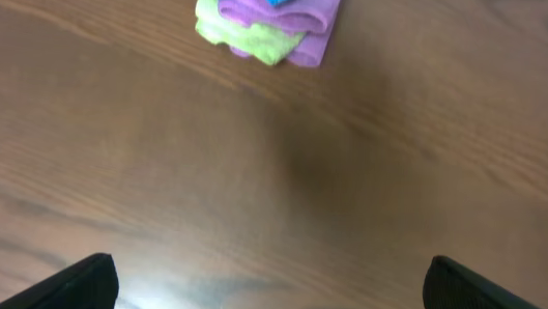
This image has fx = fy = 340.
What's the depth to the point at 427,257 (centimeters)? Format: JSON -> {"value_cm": 36.1}
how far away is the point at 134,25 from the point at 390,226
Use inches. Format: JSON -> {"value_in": 14.5}
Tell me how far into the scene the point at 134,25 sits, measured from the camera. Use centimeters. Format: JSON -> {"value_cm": 38.6}
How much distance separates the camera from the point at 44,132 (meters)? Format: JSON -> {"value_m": 0.346}
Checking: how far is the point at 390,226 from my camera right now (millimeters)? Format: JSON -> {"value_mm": 364}
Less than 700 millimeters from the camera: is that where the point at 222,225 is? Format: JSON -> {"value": true}
